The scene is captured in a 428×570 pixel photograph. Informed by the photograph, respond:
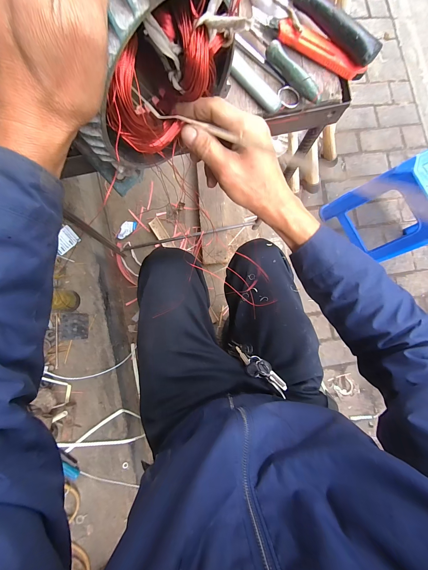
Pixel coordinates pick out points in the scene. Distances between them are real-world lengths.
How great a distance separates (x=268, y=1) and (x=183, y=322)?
526mm

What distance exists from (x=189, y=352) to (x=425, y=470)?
36.8cm

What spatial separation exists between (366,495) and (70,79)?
0.37m

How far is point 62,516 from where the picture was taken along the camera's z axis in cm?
19.7

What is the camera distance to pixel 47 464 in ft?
0.68

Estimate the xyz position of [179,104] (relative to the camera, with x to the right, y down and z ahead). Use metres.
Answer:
(-0.036, -0.190, 0.259)

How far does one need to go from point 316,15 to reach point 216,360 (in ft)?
1.87

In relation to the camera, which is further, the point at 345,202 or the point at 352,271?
the point at 345,202

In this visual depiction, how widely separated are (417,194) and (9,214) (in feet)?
3.45

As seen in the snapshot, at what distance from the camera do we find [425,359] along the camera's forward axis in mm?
259

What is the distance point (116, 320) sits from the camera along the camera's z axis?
82.4 cm

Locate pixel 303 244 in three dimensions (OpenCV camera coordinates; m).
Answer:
(0.102, -0.046, 0.280)

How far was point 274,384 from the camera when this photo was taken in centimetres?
51.0

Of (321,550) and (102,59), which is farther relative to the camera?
(321,550)

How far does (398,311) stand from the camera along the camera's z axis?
0.27 meters

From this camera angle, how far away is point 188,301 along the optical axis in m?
0.51

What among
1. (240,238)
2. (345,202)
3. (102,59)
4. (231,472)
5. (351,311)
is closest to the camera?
(102,59)

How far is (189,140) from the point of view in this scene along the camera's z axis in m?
0.26

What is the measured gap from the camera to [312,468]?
0.770 ft

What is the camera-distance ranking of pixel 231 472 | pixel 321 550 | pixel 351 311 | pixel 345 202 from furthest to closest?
pixel 345 202, pixel 351 311, pixel 231 472, pixel 321 550

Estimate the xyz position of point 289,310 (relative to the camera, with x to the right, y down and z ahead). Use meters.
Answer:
(0.160, 0.054, 0.524)

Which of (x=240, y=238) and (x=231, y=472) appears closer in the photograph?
(x=231, y=472)

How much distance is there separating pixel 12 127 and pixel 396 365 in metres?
0.40
